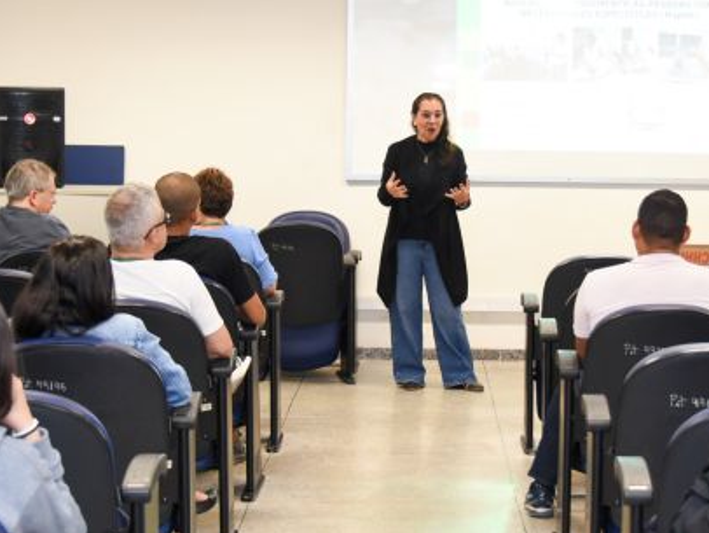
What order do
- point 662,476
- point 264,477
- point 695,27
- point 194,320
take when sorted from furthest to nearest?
point 695,27
point 264,477
point 194,320
point 662,476

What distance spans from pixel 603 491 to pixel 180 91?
506 centimetres

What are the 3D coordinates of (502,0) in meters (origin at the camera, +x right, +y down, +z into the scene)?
(0.86, -1.54, 7.83)

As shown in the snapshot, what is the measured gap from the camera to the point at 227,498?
431 centimetres

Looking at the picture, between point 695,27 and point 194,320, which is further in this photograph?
point 695,27

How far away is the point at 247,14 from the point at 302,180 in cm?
101

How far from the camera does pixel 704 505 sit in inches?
89.5

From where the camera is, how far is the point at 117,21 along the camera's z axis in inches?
314

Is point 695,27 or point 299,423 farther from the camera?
point 695,27

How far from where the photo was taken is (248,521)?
4770mm

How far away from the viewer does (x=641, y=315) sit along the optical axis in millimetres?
3743

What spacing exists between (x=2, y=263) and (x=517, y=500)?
2176mm

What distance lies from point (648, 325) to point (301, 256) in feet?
10.0

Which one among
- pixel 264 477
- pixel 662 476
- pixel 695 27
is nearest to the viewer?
pixel 662 476

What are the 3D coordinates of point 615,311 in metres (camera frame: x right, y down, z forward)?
(0.74, 0.13, 3.81)

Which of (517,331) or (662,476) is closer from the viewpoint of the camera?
(662,476)

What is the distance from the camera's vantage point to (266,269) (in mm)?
5631

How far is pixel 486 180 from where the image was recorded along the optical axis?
7899mm

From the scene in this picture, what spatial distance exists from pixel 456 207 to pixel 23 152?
2449mm

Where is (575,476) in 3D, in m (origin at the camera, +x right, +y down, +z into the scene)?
(0.89, 0.85, 5.43)

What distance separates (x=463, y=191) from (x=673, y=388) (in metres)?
3.55

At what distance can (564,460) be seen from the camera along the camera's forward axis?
4307 mm

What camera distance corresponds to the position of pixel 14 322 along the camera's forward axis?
3278mm
